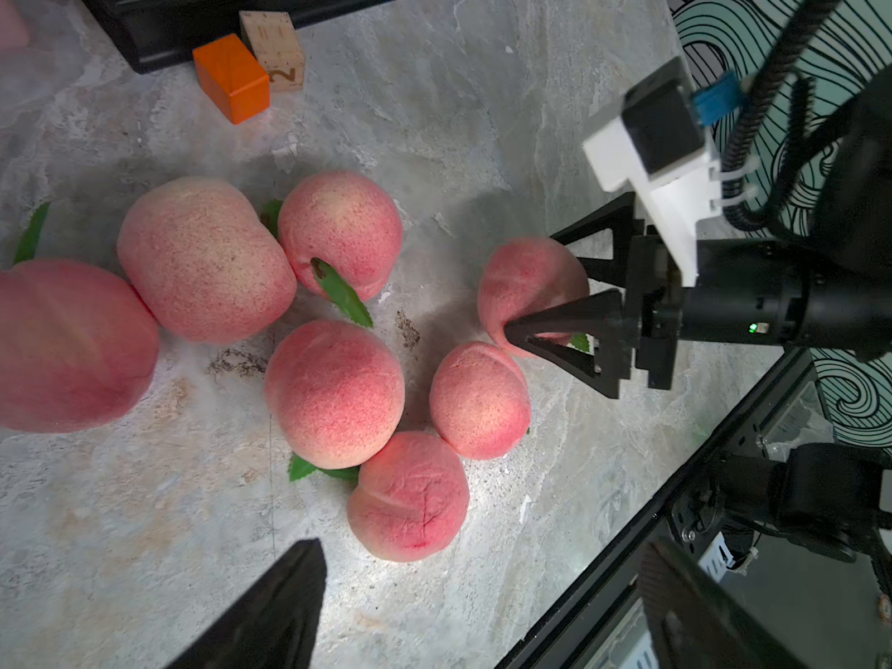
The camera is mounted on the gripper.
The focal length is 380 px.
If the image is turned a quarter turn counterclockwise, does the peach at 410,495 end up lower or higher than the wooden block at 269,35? higher
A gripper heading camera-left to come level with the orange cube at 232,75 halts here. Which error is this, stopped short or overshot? stopped short
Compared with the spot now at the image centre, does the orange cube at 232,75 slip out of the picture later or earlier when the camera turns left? later
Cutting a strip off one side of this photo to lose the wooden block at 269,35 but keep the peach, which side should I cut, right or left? left
